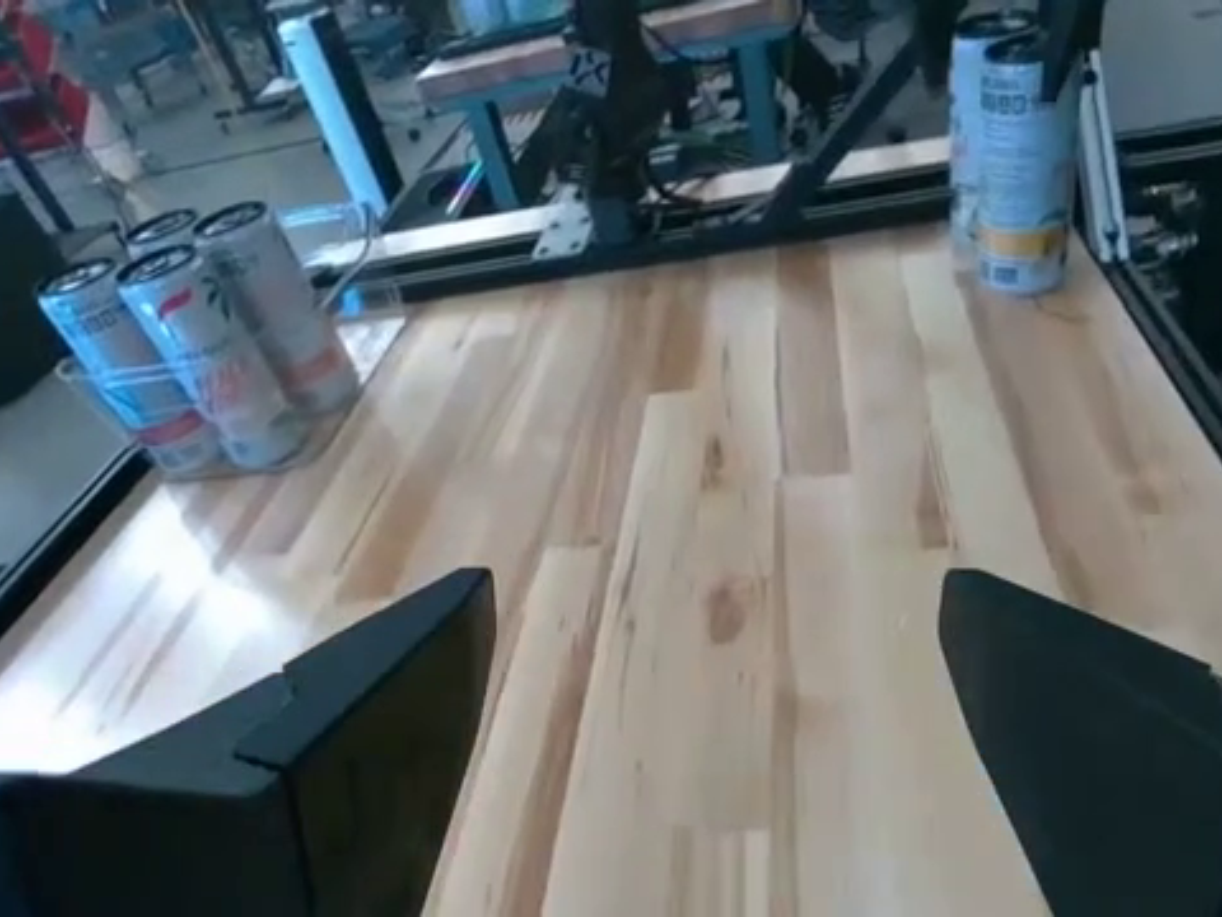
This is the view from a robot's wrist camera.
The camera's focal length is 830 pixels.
Does the soda can at (171,294) have a width smaller than 13 cm? Answer: yes
where is the white can at (166,230) relative to the soda can at (171,294) in camera left/right, up/down, forward/back terms? Answer in centimetres. Answer: left 4.3 cm; up 6.0 cm; forward 6.5 cm
